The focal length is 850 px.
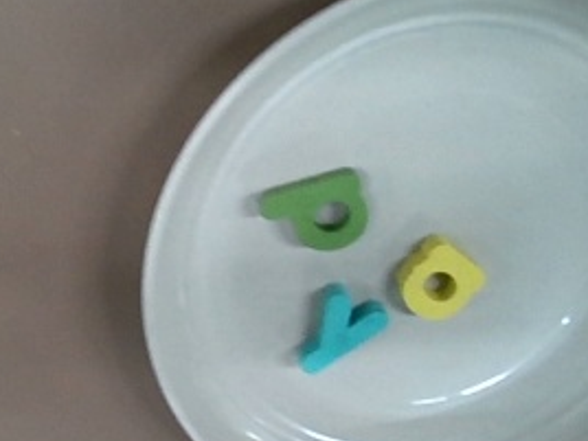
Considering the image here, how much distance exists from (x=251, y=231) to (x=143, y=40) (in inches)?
2.73

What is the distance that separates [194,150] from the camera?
0.802ft

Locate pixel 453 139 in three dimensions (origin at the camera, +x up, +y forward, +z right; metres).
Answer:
(0.025, 0.282, 0.049)

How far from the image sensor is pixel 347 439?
0.32 m

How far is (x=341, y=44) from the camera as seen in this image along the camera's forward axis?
0.849 ft

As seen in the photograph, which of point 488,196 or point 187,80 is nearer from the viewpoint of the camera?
point 187,80

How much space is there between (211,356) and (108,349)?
38mm

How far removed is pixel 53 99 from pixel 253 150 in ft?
0.21

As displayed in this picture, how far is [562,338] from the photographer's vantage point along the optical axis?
0.32m

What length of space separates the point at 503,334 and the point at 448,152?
7.5 cm

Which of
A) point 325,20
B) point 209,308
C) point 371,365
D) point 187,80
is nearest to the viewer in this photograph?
point 325,20

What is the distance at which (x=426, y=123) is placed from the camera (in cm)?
27.8

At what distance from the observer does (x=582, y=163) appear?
0.29 metres

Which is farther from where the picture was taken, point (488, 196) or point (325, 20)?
point (488, 196)

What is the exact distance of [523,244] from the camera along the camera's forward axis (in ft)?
0.99

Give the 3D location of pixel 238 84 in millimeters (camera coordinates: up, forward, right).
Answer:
(37, 239, -16)

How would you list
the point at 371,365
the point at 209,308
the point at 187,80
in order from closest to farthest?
the point at 187,80 < the point at 209,308 < the point at 371,365

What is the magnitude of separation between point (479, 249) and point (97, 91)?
0.14 metres

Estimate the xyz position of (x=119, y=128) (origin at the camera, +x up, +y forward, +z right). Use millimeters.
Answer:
(29, 265, -55)

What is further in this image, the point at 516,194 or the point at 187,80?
the point at 516,194

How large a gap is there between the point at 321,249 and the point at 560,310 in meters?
0.10

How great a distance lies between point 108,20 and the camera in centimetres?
25.3

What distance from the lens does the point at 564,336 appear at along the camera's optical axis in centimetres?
31.8
